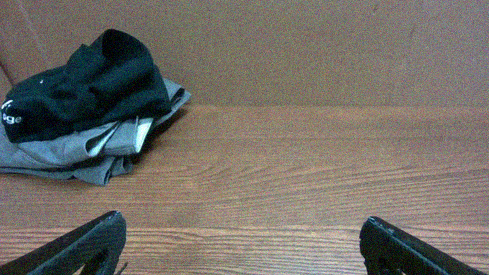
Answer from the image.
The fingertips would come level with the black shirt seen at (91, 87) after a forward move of 11.1 inches.
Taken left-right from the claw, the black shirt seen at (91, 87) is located 8.8 inches to the left.
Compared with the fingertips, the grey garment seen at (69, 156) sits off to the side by 9.4 inches to the left.
